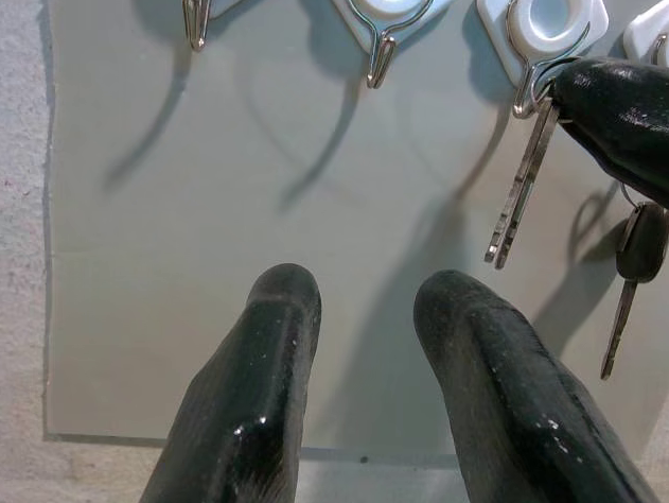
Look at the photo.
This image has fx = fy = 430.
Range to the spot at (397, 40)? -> Roughly 15.8 cm
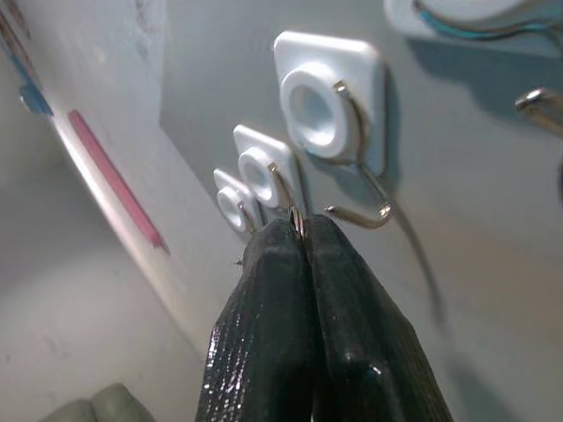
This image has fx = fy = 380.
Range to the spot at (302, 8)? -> Roughly 10.7 cm
